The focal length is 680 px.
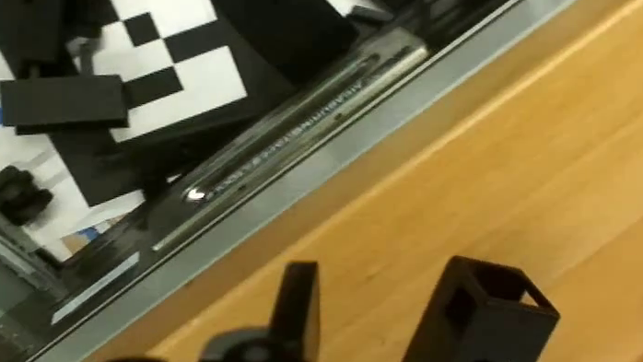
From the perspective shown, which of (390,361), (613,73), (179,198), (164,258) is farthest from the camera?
(179,198)

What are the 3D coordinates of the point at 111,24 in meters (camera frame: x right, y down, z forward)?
(-0.147, -0.110, 0.492)

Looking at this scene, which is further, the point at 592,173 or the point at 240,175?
the point at 240,175

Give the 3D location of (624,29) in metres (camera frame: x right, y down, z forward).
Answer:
(0.142, -0.071, 0.307)

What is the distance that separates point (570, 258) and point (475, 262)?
63 millimetres

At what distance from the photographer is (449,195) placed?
32.8 cm

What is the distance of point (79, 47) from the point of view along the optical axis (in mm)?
487

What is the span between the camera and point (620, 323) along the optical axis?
39.5cm

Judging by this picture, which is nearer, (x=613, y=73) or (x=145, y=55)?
(x=613, y=73)

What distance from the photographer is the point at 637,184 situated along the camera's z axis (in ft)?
1.15

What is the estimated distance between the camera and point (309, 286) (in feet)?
0.47

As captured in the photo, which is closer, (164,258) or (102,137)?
(164,258)

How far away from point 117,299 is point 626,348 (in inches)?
12.13

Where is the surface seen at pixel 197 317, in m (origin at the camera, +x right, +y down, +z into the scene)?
(-0.059, 0.066, 0.329)

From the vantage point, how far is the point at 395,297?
348mm

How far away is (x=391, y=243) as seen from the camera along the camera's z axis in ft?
1.09

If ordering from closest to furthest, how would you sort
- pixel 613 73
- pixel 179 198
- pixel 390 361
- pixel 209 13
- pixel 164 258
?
1. pixel 613 73
2. pixel 390 361
3. pixel 164 258
4. pixel 179 198
5. pixel 209 13

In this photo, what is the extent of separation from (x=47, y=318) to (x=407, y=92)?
0.863 ft

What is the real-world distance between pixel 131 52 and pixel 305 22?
12.8 cm

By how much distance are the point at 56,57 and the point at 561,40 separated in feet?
1.06

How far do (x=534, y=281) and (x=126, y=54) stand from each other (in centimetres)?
32.7

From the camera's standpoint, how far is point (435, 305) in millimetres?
346

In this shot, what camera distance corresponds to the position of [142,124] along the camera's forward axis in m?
0.53
